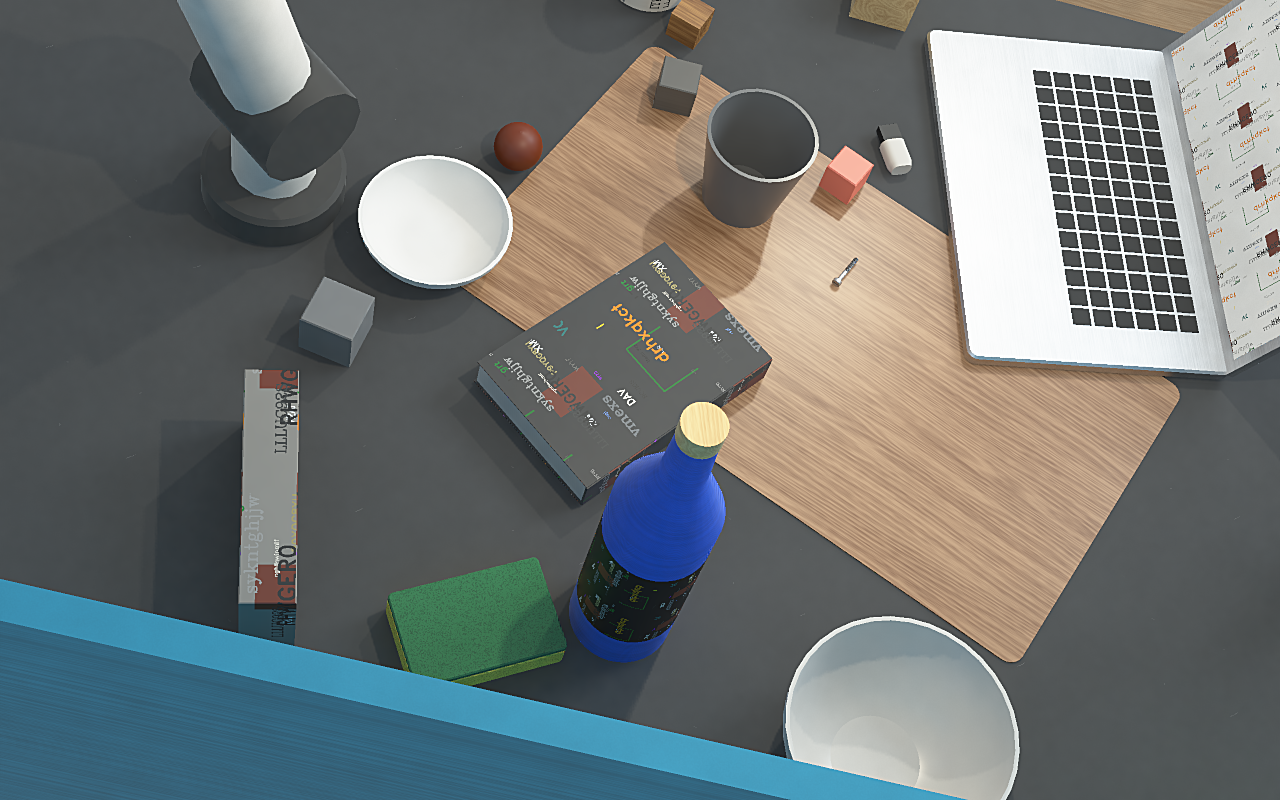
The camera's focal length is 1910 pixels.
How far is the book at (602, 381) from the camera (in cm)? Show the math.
Physical size ≈ 19.4 cm
Edges: (523, 437), (718, 301)
Apparent size = √((718 − 523)² + (437 − 301)²) = 238 px
Depth = focal length × physical size ÷ apparent size = 1910 × 19.4 ÷ 238 = 155.7 cm
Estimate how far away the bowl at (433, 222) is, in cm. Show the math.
Physical size ≈ 12.0 cm
Edges: (359, 222), (512, 222)
Apparent size = 512 − 359 = 153 px
Depth = focal length × physical size ÷ apparent size = 1910 × 12.0 ÷ 153 = 149.8 cm
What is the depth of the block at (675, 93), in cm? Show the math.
Physical size ≈ 4.3 cm
Edges: (671, 112), (683, 61)
Apparent size = √((683 − 671)² + (112 − 61)²) = 52 px
Depth = focal length × physical size ÷ apparent size = 1910 × 4.3 ÷ 52 = 157.9 cm
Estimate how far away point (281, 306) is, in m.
1.467
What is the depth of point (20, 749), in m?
1.062
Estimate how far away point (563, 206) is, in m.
1.556
